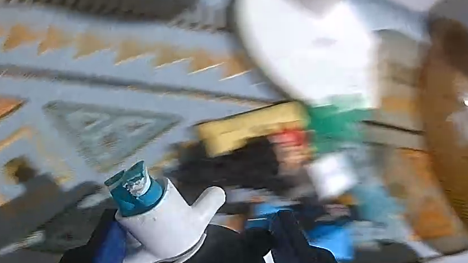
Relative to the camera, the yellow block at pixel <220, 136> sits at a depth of 21.1 cm.
